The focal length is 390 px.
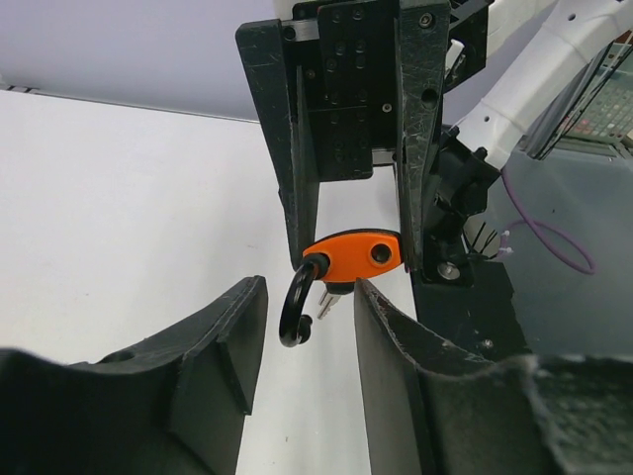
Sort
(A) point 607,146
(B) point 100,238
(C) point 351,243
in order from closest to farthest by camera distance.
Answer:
(C) point 351,243, (B) point 100,238, (A) point 607,146

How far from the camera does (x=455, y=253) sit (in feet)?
1.763

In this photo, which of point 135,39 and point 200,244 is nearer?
point 200,244

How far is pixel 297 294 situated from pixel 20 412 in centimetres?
10.2

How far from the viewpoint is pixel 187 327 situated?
3.65 inches

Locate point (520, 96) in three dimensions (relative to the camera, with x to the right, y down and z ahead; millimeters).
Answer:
(218, -158, 418)

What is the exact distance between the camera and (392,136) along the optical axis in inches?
8.93

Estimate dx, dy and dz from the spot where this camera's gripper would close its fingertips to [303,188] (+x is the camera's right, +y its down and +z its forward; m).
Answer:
(-0.004, -0.042, 0.044)

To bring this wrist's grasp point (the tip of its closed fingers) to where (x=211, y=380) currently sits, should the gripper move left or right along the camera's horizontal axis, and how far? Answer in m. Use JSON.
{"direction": "left", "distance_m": 0.017}

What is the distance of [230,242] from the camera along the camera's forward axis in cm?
50.9

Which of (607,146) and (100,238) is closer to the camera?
(100,238)

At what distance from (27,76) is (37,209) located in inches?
15.38

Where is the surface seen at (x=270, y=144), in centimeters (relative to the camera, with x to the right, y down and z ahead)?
(-2.5, -4.8, 19.5)

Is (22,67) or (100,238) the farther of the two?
(22,67)

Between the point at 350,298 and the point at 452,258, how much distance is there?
0.526 ft

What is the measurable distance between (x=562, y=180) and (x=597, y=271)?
0.732 ft

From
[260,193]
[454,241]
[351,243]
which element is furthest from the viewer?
[260,193]

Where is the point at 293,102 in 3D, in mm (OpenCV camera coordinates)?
(-14, -70, 194)

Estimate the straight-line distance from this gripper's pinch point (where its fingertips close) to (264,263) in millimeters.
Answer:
350

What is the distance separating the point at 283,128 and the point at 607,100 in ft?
2.995

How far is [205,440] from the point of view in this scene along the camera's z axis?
0.246ft

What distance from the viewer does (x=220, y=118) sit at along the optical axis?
713 millimetres

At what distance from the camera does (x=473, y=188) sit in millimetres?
460

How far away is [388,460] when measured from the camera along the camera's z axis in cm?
7.9

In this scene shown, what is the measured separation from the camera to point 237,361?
3.89 inches

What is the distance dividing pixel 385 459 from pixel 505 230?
1.926 feet

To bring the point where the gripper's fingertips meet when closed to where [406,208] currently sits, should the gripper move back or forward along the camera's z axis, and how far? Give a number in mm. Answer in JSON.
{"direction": "forward", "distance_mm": 35}
